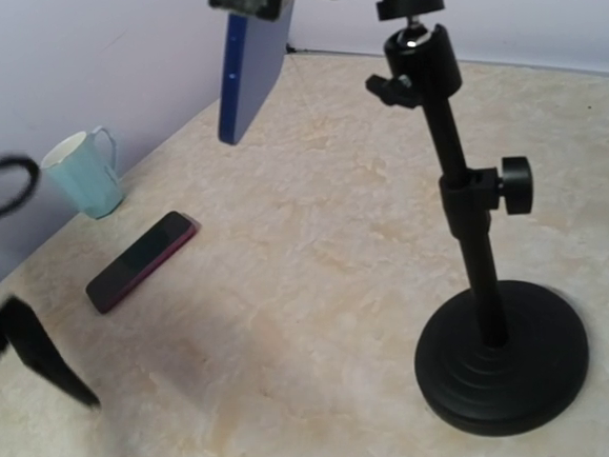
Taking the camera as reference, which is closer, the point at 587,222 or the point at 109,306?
the point at 587,222

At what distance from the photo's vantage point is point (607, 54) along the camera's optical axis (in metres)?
0.521

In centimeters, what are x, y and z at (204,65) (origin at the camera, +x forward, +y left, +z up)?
(93.3, 17.9, 29.2)

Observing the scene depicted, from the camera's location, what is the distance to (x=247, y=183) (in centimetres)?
64.5

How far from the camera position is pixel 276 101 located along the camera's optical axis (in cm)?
79.3

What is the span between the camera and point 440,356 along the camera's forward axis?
0.338m

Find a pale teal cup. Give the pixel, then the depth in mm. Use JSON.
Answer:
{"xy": [84, 172], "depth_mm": 703}

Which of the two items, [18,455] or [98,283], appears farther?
[98,283]

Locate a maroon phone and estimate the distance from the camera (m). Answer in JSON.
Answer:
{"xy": [141, 260], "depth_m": 0.601}

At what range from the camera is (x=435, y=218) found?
1.511 ft

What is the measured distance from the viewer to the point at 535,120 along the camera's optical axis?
19.60 inches

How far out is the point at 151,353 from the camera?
19.22 inches

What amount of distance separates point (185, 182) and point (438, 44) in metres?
0.561

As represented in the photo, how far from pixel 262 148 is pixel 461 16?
12.12 inches

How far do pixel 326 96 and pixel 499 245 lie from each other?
1.307 ft

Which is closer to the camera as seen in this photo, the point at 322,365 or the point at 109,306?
the point at 322,365

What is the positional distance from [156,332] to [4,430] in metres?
0.200

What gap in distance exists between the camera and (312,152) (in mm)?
635

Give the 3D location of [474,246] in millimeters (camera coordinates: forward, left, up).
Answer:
(266, -87, -9)
